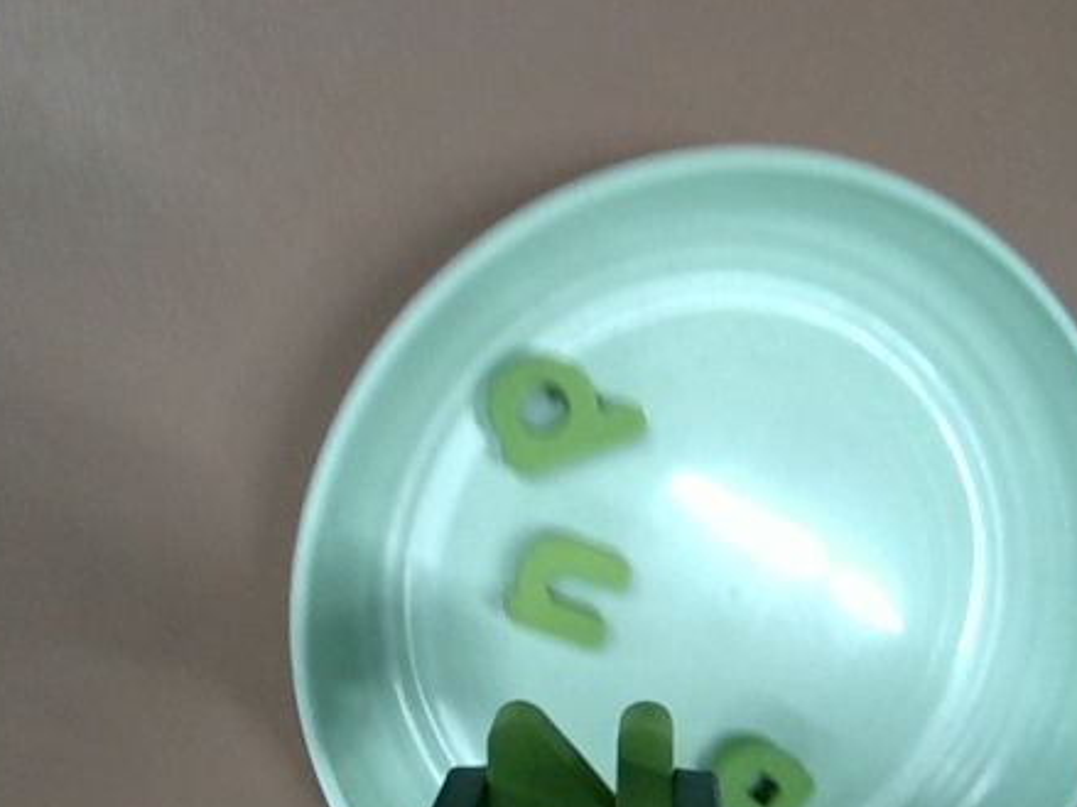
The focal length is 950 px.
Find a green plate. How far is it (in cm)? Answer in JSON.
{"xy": [869, 508], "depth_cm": 23.8}
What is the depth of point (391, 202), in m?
0.21
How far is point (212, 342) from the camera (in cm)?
20.2
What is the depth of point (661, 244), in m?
0.21
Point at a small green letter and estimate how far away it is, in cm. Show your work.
Location: (548, 415)
Edges: (541, 356), (581, 456)
Size in the image = sqrt((581 - 541)^2 + (456 - 356)^2) = 108 px
Physical size: about 2.4 cm
Depth = focal length * physical size / size in the image = 950 * 2.4 / 108 = 21.1 cm
